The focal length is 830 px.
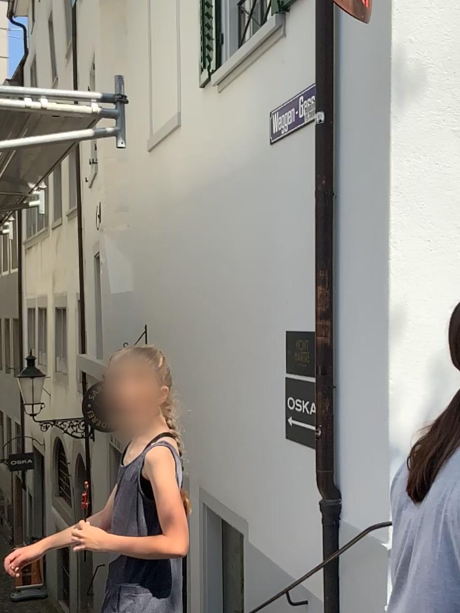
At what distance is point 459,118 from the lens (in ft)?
13.5

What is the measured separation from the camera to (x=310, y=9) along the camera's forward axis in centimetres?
495

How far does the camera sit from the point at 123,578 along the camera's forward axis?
7.54 ft

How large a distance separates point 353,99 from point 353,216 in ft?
1.93

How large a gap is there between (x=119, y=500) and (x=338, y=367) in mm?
2328

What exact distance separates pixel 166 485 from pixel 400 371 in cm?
210

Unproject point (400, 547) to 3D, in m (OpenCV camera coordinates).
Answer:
(0.30, 0.43, 1.46)

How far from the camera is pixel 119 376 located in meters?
2.33

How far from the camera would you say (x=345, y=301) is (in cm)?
438

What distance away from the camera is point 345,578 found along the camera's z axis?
4.41 metres

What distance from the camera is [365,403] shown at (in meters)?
4.27

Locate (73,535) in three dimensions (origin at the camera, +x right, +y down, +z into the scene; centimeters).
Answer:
(-46, 67, 240)

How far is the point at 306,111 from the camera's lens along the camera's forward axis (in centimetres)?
495

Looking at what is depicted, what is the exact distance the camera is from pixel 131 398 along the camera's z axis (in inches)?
91.3

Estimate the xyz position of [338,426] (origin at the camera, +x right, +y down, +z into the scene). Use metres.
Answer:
(0.58, 0.65, 4.48)
